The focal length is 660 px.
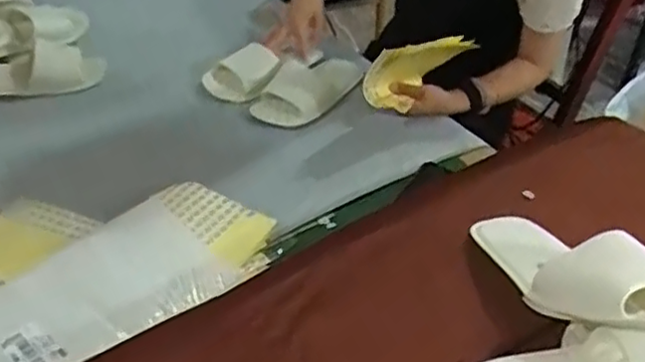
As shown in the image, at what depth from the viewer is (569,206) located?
74.2cm

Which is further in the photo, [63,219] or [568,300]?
[63,219]

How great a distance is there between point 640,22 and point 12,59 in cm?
192.2

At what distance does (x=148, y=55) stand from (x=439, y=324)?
87.8 cm

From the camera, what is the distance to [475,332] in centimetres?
64.1

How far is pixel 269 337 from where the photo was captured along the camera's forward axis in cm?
62.3

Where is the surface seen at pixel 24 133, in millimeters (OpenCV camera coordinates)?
(-469, -74, 1043)

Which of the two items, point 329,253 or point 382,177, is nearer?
point 329,253

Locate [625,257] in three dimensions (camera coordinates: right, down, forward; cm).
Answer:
(26.8, 6.7, 58.6)

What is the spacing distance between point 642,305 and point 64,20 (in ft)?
3.194

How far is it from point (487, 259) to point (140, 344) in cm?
36.3

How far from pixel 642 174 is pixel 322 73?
1.755 ft

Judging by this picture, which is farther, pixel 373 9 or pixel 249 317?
pixel 373 9

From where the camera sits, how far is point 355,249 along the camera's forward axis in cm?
71.8

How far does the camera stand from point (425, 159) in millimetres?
999

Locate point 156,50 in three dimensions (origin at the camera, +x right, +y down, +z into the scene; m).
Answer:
(-0.326, -0.257, 1.304)

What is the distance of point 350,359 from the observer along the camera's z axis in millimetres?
618

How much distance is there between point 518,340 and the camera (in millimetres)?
636

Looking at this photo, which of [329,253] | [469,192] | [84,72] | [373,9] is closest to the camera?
[329,253]

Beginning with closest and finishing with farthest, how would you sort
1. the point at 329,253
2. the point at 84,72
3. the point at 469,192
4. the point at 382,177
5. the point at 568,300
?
1. the point at 568,300
2. the point at 329,253
3. the point at 469,192
4. the point at 382,177
5. the point at 84,72

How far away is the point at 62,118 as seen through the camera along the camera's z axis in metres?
1.048

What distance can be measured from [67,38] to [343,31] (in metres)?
1.082

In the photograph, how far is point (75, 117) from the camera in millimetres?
1053
